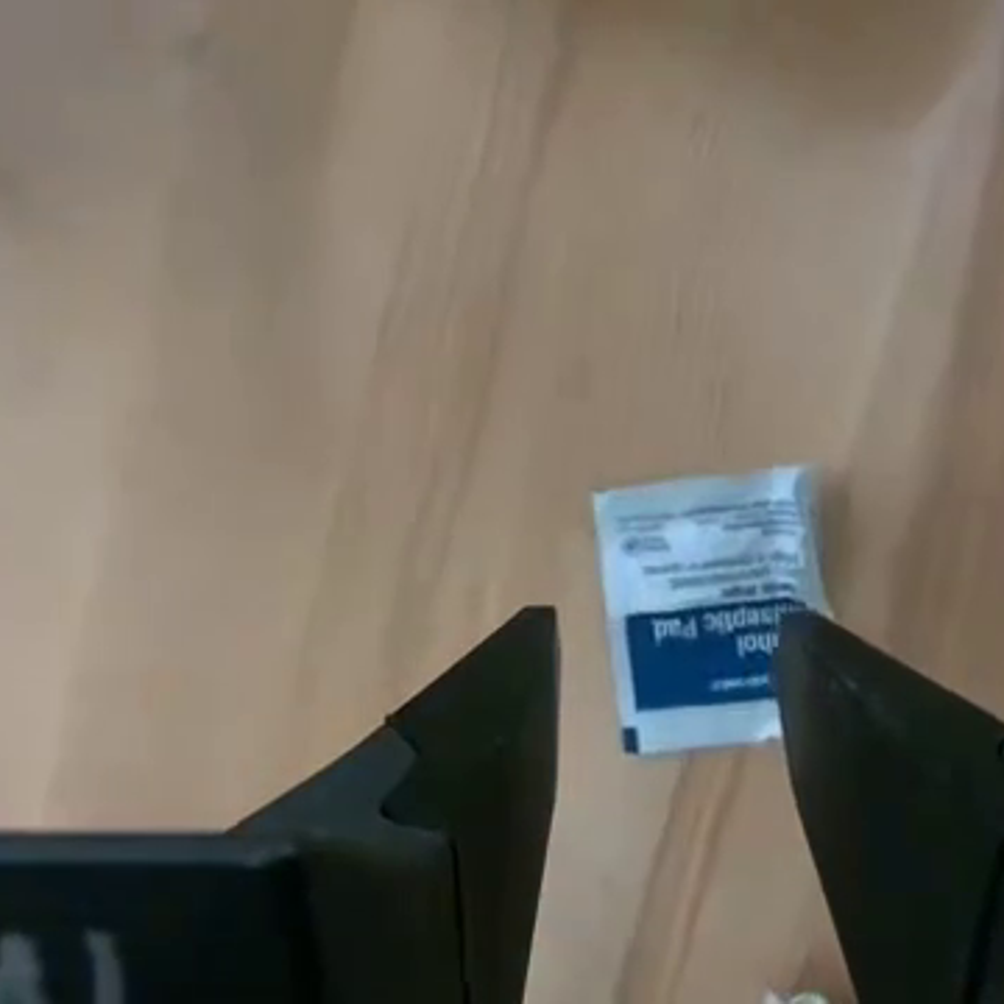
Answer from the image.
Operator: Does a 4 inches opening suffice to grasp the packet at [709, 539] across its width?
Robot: yes
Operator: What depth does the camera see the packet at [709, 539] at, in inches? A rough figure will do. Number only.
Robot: 6
